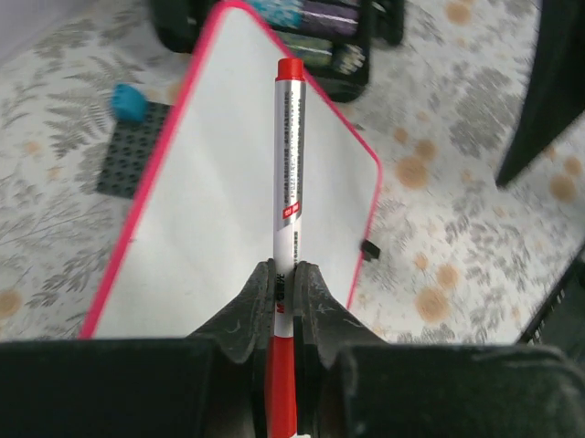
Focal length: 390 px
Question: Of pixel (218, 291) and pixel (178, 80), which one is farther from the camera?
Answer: pixel (178, 80)

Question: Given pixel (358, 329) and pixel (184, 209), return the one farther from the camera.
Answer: pixel (184, 209)

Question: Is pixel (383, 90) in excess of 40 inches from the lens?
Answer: nope

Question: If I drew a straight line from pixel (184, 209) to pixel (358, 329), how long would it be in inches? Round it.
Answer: 8

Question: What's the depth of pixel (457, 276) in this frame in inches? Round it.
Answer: 19

